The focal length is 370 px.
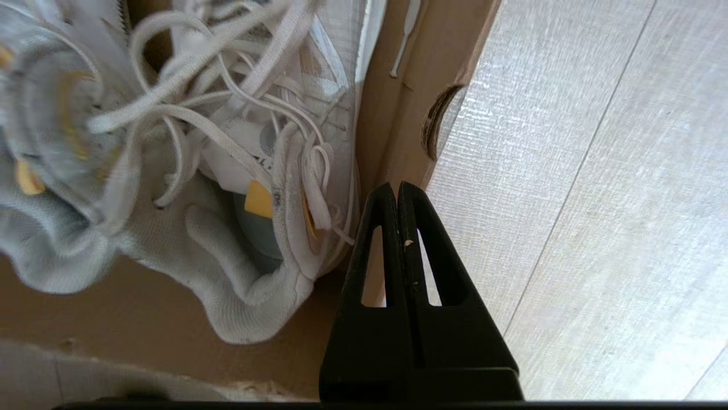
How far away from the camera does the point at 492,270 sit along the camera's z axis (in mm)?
318

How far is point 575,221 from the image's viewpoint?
29.8 cm

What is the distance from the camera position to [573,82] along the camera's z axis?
251 mm

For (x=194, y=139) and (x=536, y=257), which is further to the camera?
(x=536, y=257)

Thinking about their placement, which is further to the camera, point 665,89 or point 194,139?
point 665,89

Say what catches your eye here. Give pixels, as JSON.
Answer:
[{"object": "tan tag", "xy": [259, 200]}]

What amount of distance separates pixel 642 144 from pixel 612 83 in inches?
2.21

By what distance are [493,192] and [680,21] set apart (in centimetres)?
15.8

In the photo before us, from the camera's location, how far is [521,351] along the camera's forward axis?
36.0 cm

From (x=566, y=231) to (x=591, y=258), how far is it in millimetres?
39

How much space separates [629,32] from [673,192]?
0.443 ft

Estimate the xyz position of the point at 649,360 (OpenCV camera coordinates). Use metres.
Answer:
(0.289, 0.156, 0.370)

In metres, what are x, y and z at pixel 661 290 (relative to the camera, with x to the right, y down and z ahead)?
(0.271, 0.076, 0.331)

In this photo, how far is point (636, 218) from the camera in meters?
0.297

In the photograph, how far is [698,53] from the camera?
24.3cm

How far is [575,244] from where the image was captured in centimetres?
30.8

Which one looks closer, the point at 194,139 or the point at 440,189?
the point at 194,139

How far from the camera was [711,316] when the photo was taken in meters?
0.346
